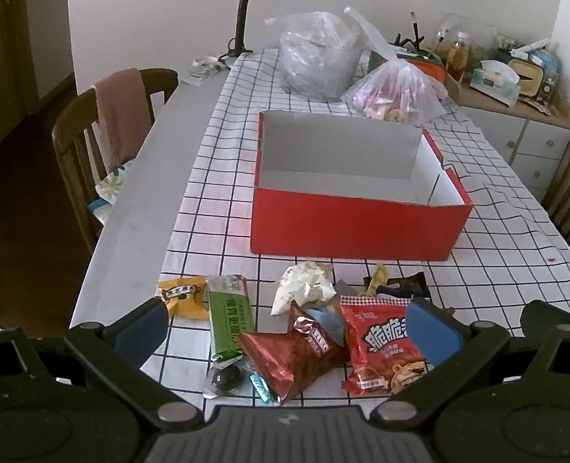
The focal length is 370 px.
(1) How far away from the viewer does the point at 202,4 sit?
Solution: 1051 mm
(2) How long would a straight line from the point at 450,4 to the point at 33,300 be?
Solution: 1962 mm
(3) Looking at this photo, would you say the point at 3,71 is nearer to the camera than the point at 33,300?
Solution: No
